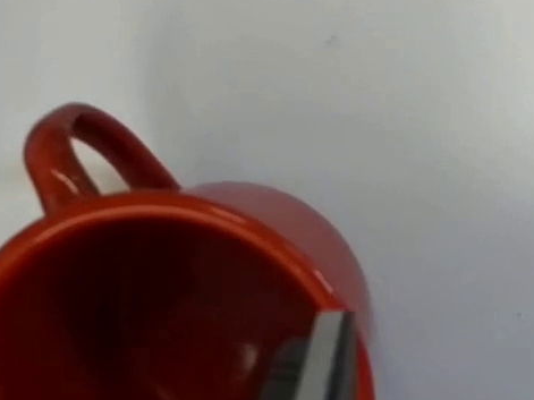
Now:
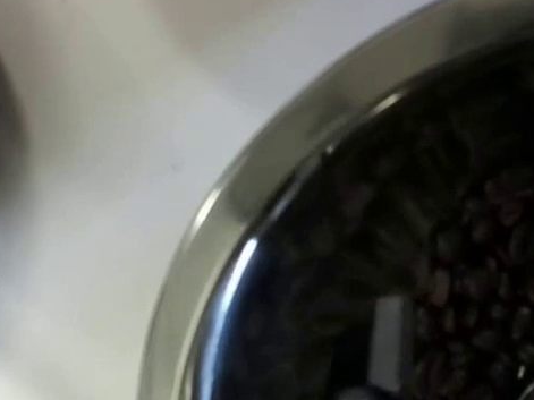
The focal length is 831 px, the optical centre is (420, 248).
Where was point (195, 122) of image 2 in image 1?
out of view
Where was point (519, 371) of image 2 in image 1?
out of view
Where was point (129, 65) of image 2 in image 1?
out of view
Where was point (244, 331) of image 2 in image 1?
out of view
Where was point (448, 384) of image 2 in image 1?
out of view
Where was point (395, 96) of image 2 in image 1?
out of view
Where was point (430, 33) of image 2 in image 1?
out of view
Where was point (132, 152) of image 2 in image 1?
out of view
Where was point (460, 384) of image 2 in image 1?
out of view
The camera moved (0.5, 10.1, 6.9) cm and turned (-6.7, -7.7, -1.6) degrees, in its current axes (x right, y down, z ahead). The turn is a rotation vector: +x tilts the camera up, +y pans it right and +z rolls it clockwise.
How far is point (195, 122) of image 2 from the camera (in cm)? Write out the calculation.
Match in image 1: out of view, so can't triangulate
Depth: about 22.3 cm
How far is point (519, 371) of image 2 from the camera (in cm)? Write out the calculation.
Match in image 1: out of view, so can't triangulate
Depth: about 20.5 cm
